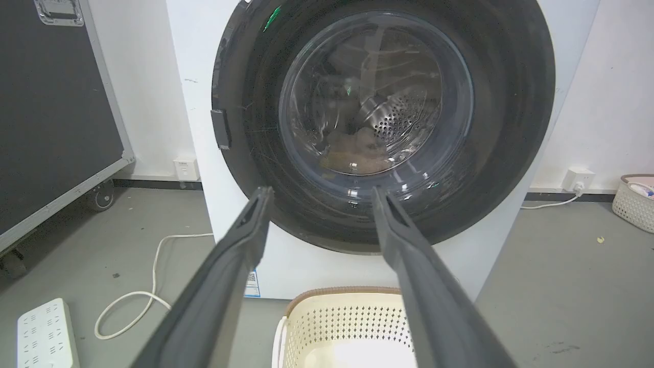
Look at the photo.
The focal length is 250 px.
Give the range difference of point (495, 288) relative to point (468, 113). 0.307 m.
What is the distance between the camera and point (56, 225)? 0.898 m.
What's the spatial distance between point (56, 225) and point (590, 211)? 2.150 m.
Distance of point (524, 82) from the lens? 0.325 m.
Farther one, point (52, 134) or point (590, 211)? Point (590, 211).
